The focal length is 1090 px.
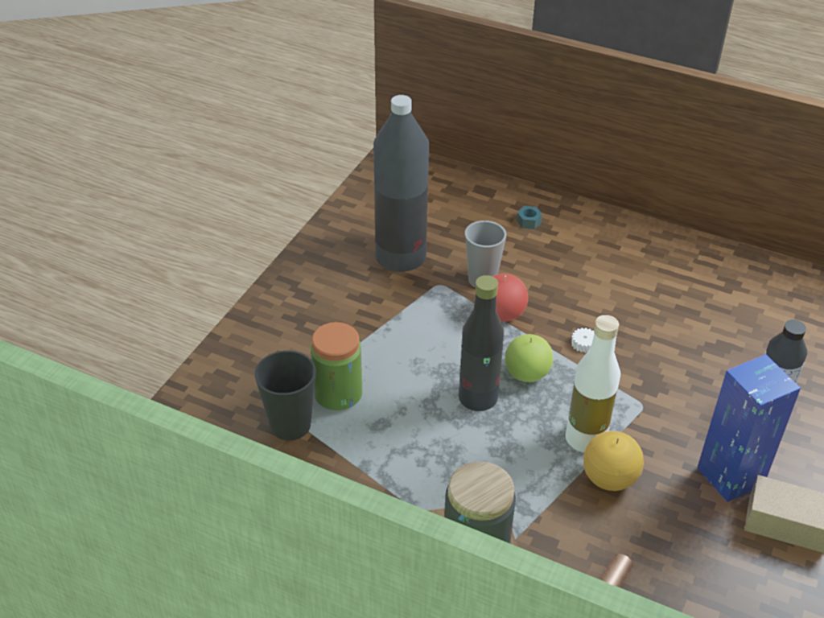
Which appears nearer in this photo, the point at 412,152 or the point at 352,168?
the point at 412,152

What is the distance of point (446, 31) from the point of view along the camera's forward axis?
6.278ft

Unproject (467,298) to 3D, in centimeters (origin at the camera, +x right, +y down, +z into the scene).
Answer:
(9.1, -1.8, 180.4)

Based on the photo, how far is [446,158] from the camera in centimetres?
209.1

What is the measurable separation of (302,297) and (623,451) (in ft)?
1.992

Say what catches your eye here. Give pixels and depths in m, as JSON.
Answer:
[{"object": "cup", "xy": [285, 379], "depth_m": 1.582}]

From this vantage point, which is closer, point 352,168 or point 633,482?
point 633,482

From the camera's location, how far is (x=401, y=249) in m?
1.817

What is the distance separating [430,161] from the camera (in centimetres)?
208.3

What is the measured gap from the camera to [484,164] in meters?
2.063

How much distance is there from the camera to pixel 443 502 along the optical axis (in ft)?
4.927

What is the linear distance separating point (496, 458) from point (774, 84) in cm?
297.7

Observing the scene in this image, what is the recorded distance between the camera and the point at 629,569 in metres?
1.406

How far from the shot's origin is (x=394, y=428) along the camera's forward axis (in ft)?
5.242

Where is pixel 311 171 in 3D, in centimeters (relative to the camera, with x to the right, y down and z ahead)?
(-33.7, -45.8, 363.7)

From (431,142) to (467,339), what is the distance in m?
0.660

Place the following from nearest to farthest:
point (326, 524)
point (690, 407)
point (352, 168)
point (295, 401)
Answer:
point (326, 524) → point (295, 401) → point (690, 407) → point (352, 168)

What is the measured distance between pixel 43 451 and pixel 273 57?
3.351 metres
